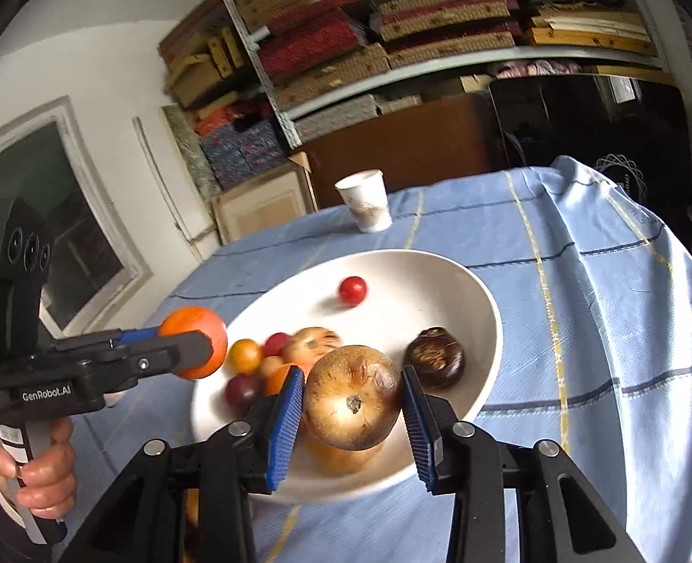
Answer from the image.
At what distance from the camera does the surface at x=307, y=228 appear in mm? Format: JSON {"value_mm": 578}
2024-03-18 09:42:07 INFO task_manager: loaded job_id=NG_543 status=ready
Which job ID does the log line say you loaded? The job ID is NG_543.
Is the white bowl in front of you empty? No, there are several round items in it.
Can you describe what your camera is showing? A gripper holds a brown, onion-like item over a white bowl of round produce on a blue cloth, while a hand-held gripper at the left holds an orange item.
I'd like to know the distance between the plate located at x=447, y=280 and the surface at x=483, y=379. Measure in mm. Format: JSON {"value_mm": 115}
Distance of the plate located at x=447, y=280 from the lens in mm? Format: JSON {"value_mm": 244}
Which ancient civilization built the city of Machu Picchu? The Inca
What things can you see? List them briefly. Bowl, round produce, paper cup, blue cloth, grippers, shelves
